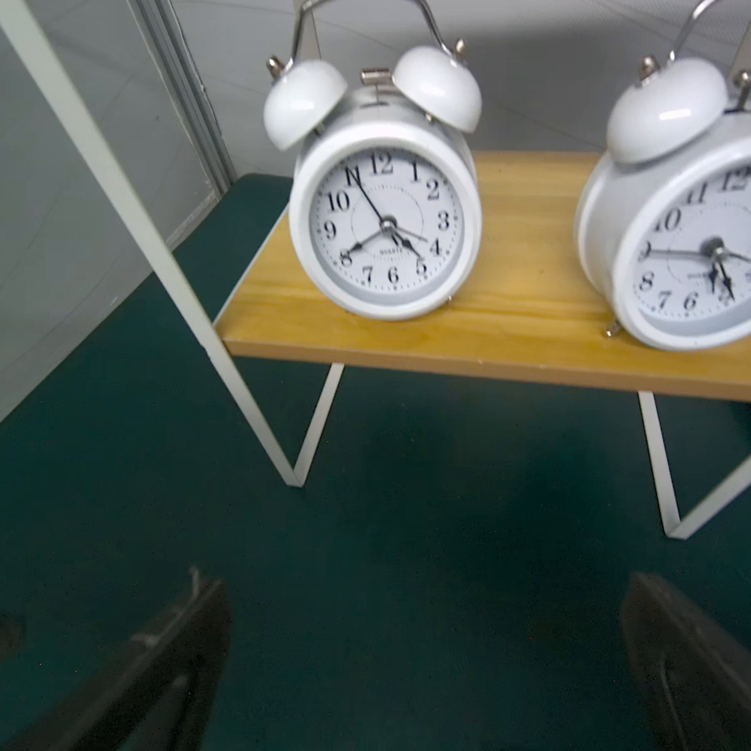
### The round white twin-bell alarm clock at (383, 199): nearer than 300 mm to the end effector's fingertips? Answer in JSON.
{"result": true}

